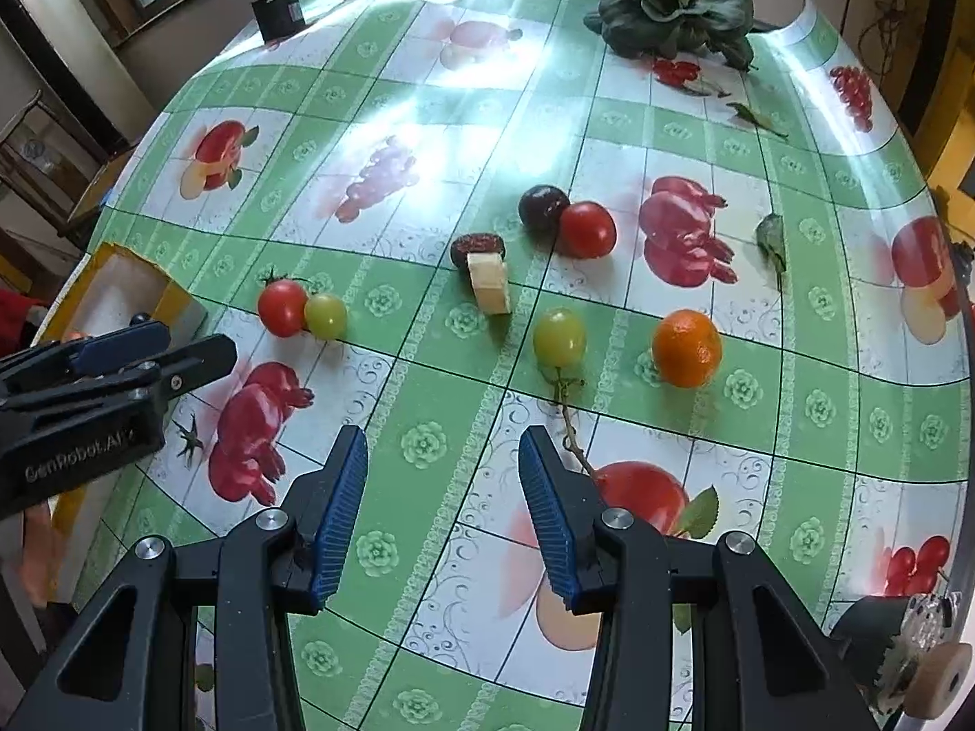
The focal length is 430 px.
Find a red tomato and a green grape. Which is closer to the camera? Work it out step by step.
Red tomato: at (587, 228), depth ≈ 20.9 cm
Green grape: at (560, 330), depth ≈ 18.8 cm
Depths: 18.8 < 20.9
Answer: green grape
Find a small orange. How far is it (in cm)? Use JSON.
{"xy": [686, 346], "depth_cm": 16.2}
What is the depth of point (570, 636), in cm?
14.3
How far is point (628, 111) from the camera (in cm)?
27.7
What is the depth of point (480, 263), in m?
0.204
